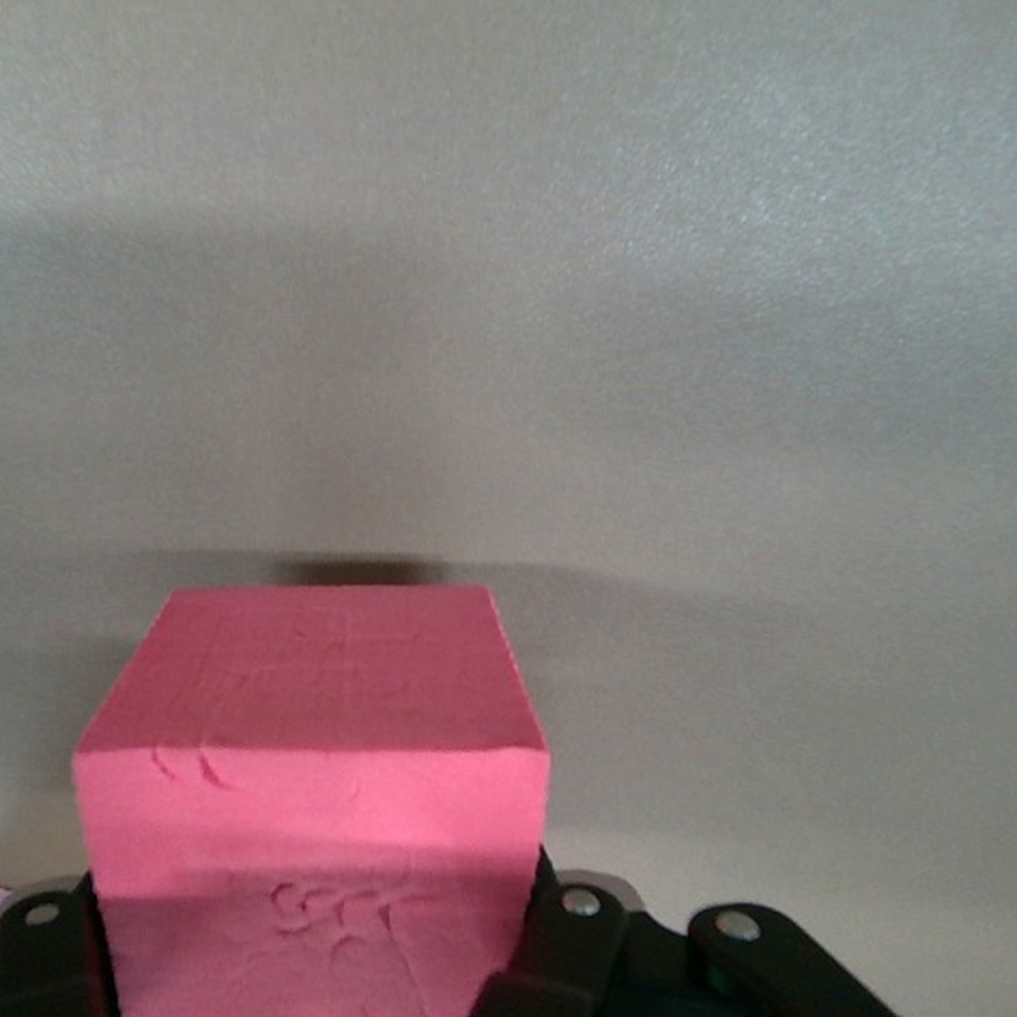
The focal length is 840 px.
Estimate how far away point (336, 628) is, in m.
0.143
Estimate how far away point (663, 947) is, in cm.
11.0
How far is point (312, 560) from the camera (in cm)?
18.3
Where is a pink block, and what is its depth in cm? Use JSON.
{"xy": [310, 764], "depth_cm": 10.6}
